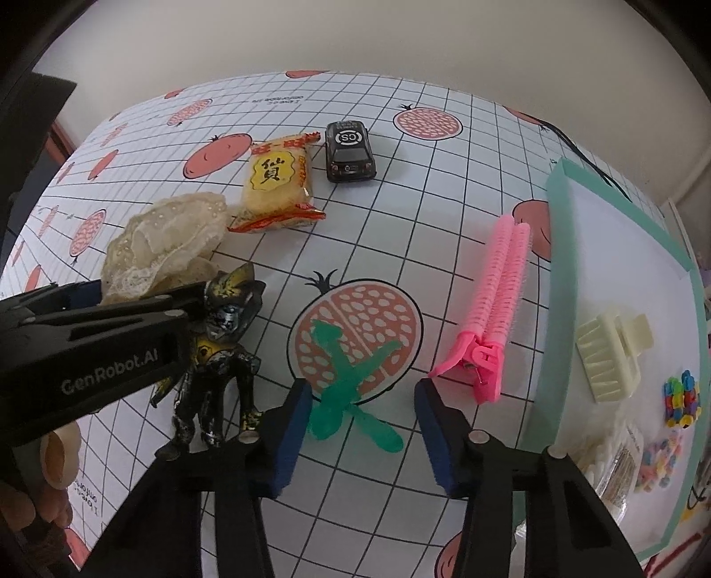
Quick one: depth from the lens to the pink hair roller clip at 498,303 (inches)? 4.7 in or so.
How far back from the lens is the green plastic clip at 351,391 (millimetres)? 129 mm from the camera.
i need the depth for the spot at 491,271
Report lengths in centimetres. 12.4 cm.
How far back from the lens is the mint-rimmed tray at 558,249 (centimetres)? Looks like 14.3 cm.
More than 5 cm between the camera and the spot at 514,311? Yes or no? Yes.
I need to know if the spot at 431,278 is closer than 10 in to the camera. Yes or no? Yes.
